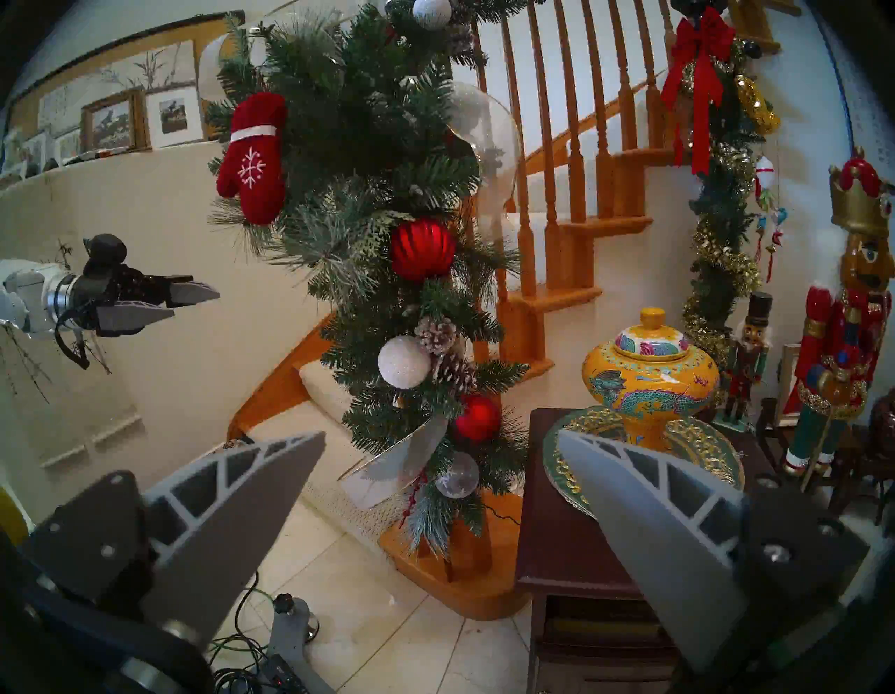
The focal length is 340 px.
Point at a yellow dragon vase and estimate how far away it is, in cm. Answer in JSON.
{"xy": [657, 379], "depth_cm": 32.2}
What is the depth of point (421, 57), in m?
0.535
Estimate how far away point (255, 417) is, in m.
1.678
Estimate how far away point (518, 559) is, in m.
0.337
